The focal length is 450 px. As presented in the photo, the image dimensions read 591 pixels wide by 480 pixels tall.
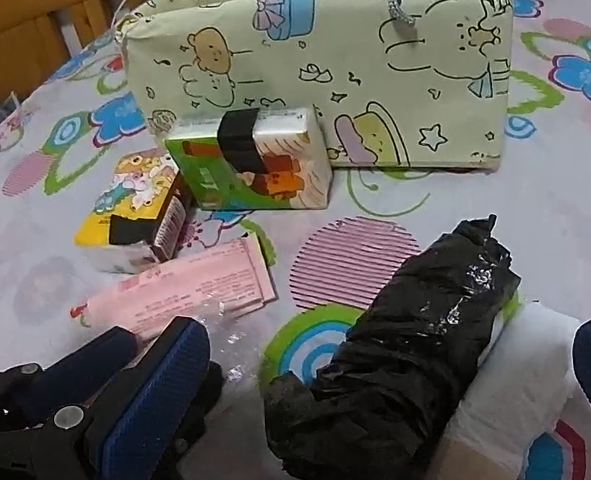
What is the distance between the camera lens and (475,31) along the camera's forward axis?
0.15m

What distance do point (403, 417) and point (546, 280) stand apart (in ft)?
0.32

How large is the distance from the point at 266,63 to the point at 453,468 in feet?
0.58

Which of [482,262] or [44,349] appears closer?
[482,262]

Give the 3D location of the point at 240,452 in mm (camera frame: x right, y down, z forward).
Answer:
(-23, 76, 148)

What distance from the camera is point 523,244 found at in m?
0.18

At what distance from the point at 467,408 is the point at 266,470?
0.236 ft

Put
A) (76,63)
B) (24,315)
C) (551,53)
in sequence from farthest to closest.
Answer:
(76,63)
(551,53)
(24,315)

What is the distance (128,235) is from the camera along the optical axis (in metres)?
0.20

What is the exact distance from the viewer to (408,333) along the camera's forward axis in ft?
0.43

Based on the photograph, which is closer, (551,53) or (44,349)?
(44,349)

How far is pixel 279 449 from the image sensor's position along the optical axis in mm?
117

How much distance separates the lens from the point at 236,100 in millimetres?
213

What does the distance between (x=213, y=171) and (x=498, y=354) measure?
14.8 cm

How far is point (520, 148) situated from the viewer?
22.0cm

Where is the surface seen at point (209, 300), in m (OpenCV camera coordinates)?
(-0.037, 0.026, 0.189)

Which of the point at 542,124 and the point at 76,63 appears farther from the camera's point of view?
the point at 76,63

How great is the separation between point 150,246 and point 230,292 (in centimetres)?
4.5

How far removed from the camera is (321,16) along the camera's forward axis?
168mm

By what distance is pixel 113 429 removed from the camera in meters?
0.07

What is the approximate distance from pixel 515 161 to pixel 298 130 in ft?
0.39

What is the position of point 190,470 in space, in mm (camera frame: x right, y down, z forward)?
(-42, 84, 146)

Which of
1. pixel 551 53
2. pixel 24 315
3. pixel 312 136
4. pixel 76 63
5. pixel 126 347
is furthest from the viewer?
pixel 76 63
